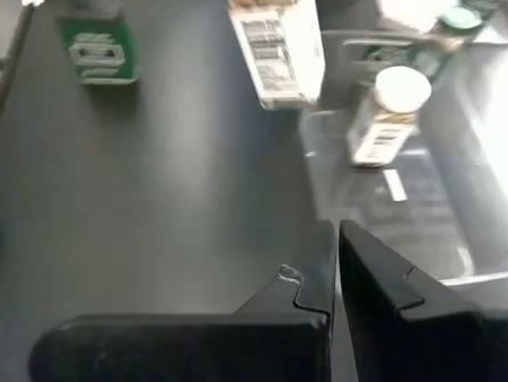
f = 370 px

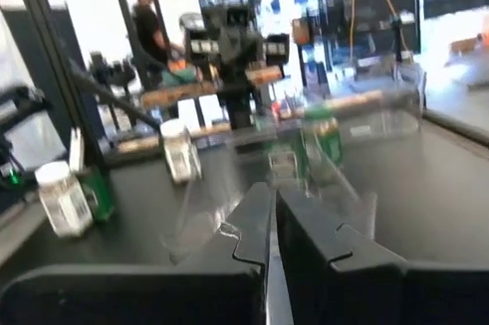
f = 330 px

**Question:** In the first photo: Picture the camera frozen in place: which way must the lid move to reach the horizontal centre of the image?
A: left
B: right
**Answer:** A

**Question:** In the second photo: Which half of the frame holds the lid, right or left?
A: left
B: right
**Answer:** A

